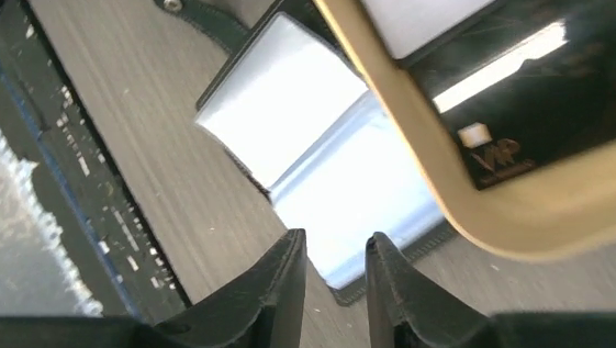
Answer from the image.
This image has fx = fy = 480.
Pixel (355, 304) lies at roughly 28.9cm from the camera.
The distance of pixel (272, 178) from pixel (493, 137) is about 13.0cm.
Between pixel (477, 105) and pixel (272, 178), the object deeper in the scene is pixel (272, 178).
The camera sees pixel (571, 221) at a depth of 20.0cm.
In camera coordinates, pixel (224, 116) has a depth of 27.6cm.
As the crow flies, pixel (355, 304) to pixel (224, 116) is 13.7cm.
